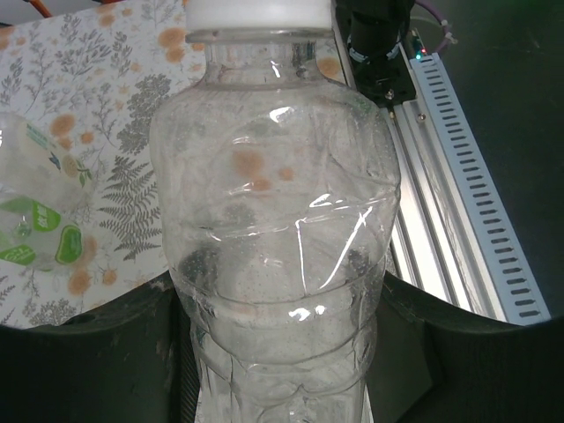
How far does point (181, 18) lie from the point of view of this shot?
Approximately 0.577m
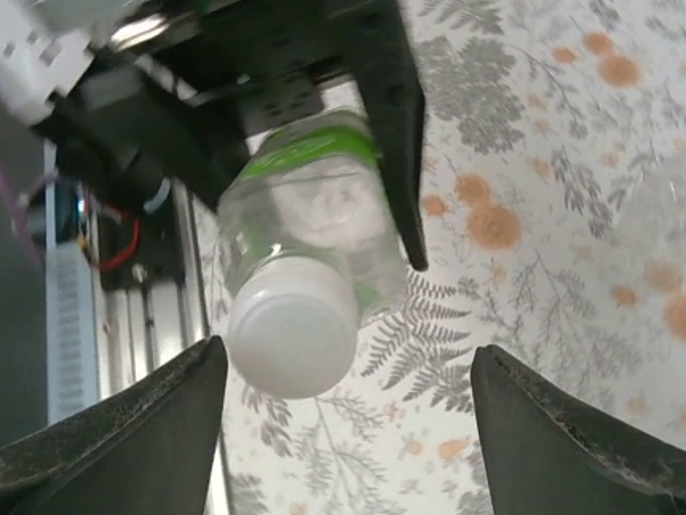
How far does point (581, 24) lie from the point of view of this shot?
Approximately 0.644m
